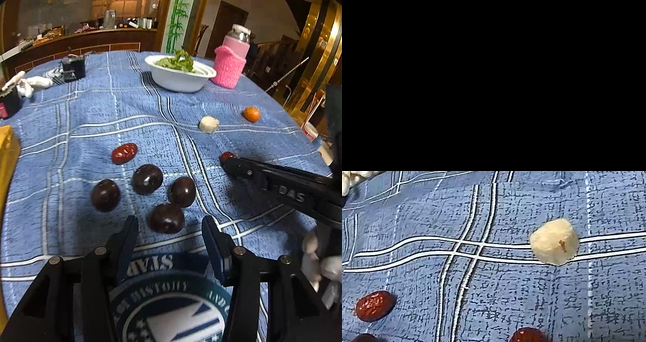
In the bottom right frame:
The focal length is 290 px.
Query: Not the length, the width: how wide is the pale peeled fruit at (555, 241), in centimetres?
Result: approximately 2.8 cm
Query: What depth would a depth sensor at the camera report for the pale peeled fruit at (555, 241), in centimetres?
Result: approximately 16.0 cm
